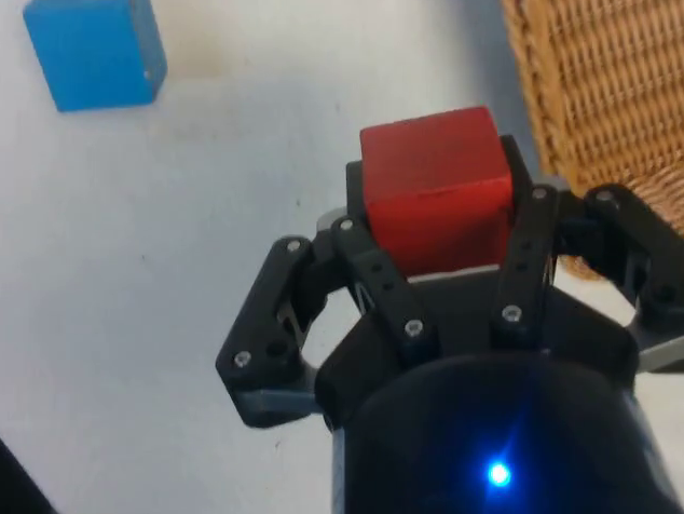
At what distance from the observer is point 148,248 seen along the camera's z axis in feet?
1.453

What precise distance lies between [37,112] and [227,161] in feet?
0.358

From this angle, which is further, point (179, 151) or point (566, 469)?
point (179, 151)

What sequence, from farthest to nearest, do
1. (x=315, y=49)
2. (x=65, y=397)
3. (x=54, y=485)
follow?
(x=54, y=485), (x=65, y=397), (x=315, y=49)

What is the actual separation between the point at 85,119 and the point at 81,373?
21.8 centimetres

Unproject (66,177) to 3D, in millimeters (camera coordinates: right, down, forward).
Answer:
(-169, -49, 407)

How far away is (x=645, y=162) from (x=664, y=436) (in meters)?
0.322

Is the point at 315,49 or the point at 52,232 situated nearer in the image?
the point at 315,49

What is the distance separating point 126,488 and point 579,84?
1.669ft

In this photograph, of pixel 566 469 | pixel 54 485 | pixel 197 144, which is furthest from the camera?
pixel 54 485

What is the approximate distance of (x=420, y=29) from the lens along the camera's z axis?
365 millimetres

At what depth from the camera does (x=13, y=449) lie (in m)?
0.563

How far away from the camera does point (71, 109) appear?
33.0cm

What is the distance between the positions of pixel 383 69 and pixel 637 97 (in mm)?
146

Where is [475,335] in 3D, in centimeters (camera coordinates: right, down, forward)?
(2.8, 1.6, 13.8)

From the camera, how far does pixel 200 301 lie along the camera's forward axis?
1.554ft

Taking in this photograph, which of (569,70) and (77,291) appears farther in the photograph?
(77,291)

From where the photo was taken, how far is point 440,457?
10.6cm

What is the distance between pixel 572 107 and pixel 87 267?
32.7 centimetres

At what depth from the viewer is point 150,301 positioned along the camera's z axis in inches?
18.54

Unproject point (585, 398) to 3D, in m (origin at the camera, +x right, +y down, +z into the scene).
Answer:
(0.041, 0.024, 0.111)

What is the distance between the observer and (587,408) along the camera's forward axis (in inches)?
4.31

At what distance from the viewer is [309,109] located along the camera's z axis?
389 mm
